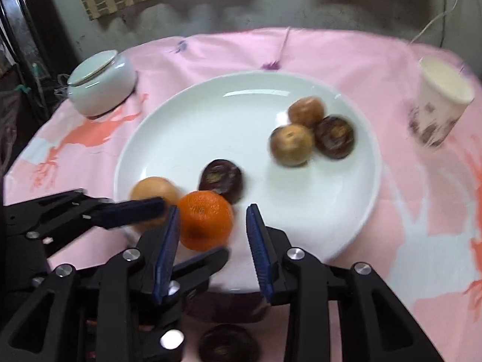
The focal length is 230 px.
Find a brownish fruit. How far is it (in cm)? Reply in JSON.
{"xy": [291, 142], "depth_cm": 19.1}
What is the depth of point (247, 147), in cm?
23.8
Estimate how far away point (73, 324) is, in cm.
4.7
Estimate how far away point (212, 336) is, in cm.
11.7
